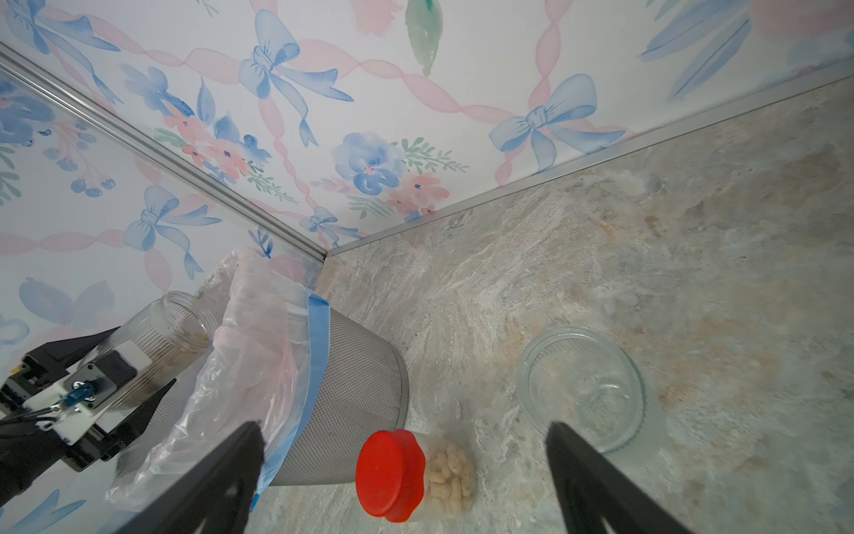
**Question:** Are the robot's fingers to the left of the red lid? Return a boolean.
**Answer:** False

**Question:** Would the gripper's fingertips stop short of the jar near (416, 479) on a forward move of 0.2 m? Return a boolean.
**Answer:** False

